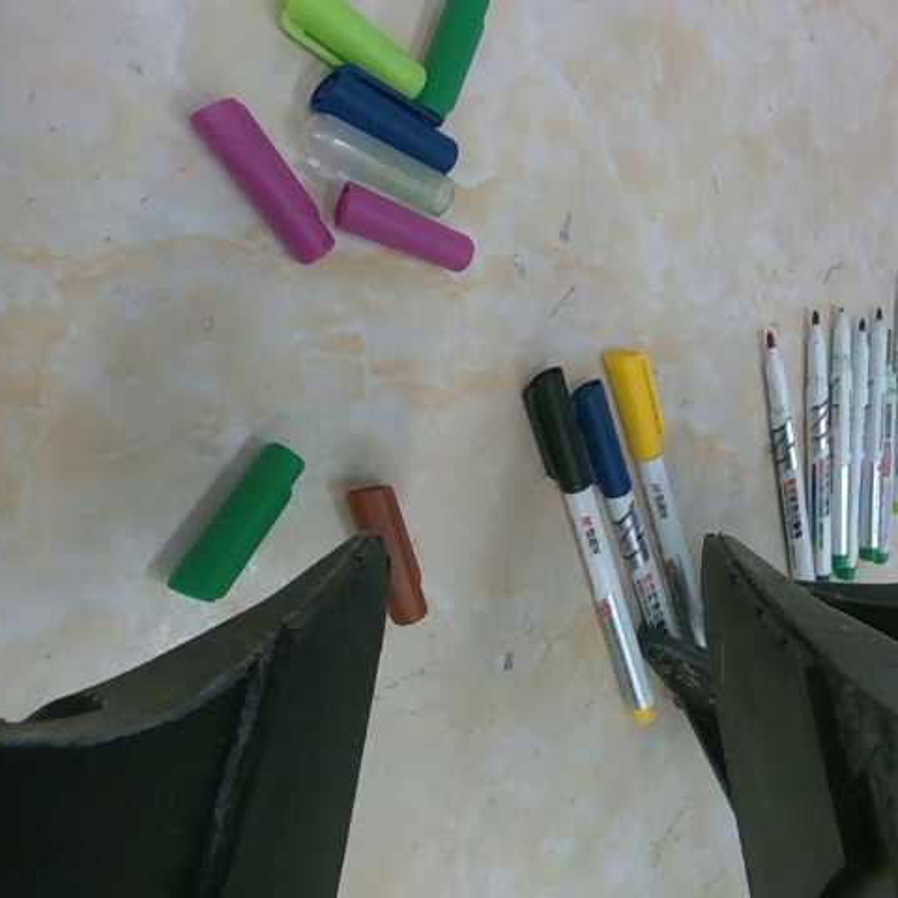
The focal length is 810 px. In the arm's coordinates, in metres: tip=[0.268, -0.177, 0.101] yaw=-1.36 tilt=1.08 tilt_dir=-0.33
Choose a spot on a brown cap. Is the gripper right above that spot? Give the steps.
Brown cap: pixel (378, 496)
Going straight down, the gripper lands at: (309, 519)
Error right in the picture ≈ 0.016 m
Error up in the picture ≈ 0.006 m
Picture right, in the arm's axes = (cos(yaw), sin(yaw)) = (cos(-1.36), sin(-1.36)) = (0.209, -0.978)
Picture up, in the arm's axes = (-sin(yaw), cos(yaw)) = (0.978, 0.209)
Move = error right * picture right + error up * picture up = 0.016 * (0.209, -0.978) + 0.006 * (0.978, 0.209) = (0.009, -0.014) m
Target = tip + move = (0.268, -0.177) + (0.009, -0.014) = (0.277, -0.191) m
Length of the move = sqrt(0.009^2 + (-0.014)^2) = 0.017 m
Lined up (within 0.02 m)? 0.017 < 0.02, so yes
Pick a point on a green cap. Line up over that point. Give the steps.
Green cap: pixel (217, 556)
Going straight down, the gripper lands at: (309, 519)
Error right in the picture ≈ -0.028 m
Error up in the picture ≈ -0.006 m
Picture right, in the arm's axes = (cos(yaw), sin(yaw)) = (cos(-1.36), sin(-1.36)) = (0.209, -0.978)
Picture up, in the arm's axes = (-sin(yaw), cos(yaw)) = (0.978, 0.209)
Move = error right * picture right + error up * picture up = -0.028 * (0.209, -0.978) + (-0.006) * (0.978, 0.209) = (-0.012, 0.026) m
Target = tip + move = (0.268, -0.177) + (-0.012, 0.026) = (0.256, -0.151) m
Length of the move = sqrt((-0.012)^2 + 0.026^2) = 0.029 m
Already lined up (within 0.02 m)? 0.029 >= 0.02, so no
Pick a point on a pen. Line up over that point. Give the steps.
Pen: pixel (549, 403)
Going straight down, the gripper lands at: (309, 519)
Error right in the picture ≈ 0.079 m
Error up in the picture ≈ 0.033 m
Picture right, in the arm's axes = (cos(yaw), sin(yaw)) = (cos(-1.36), sin(-1.36)) = (0.209, -0.978)
Picture up, in the arm's axes = (-sin(yaw), cos(yaw)) = (0.978, 0.209)
Move = error right * picture right + error up * picture up = 0.079 * (0.209, -0.978) + 0.033 * (0.978, 0.209) = (0.049, -0.070) m
Target = tip + move = (0.268, -0.177) + (0.049, -0.070) = (0.317, -0.247) m
Length of the move = sqrt(0.049^2 + (-0.070)^2) = 0.085 m
Already lined up (within 0.02 m)? 0.085 >= 0.02, so no
